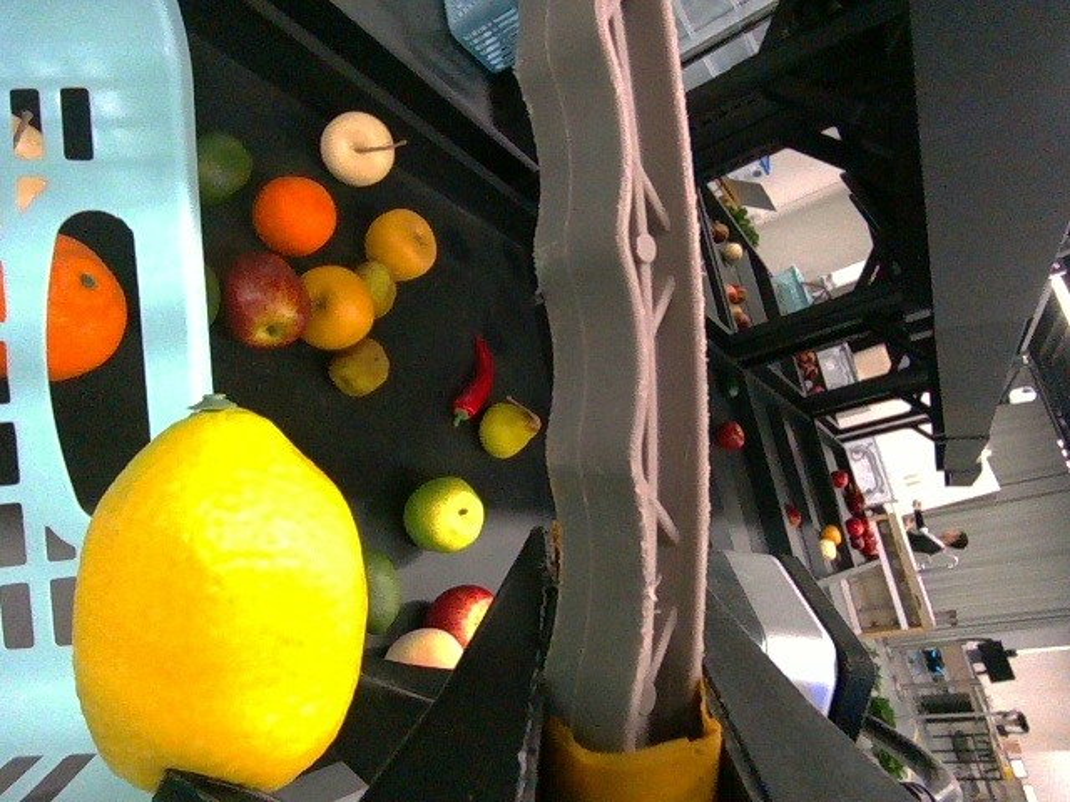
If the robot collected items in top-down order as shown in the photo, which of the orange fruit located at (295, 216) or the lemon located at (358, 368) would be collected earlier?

The orange fruit.

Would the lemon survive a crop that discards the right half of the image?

Yes.

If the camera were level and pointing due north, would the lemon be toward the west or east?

West.

